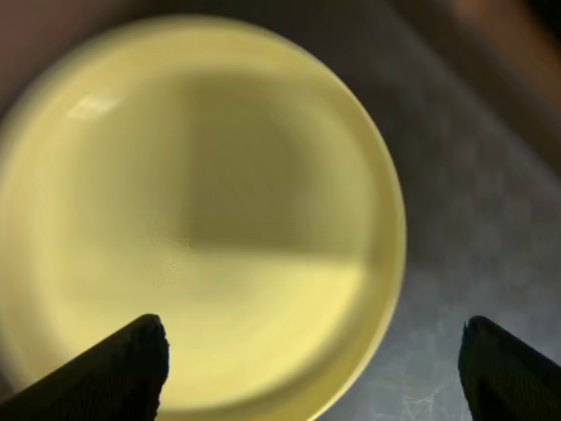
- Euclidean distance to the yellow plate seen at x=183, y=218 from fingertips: 12.5 centimeters
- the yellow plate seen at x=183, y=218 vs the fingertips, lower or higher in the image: higher
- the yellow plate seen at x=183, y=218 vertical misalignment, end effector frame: down 2.8 centimeters
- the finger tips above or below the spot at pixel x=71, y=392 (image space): above
